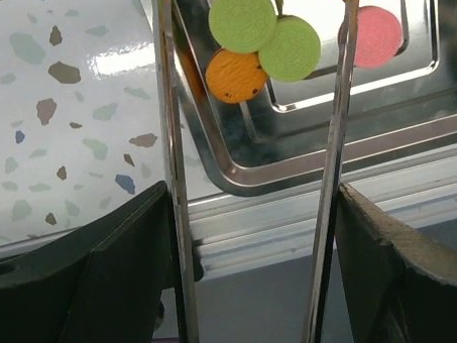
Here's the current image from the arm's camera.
**Question:** If the column index for the pink cookie at <379, 41> were accidentally copied from the round orange cookie at <235, 77>, would it be too small or too large, with columns numbered left to right?
**Answer:** too small

**Question:** To centre the pink cookie at <379, 41> by extending the frame, which side should I extend, right or left?
**Answer:** right

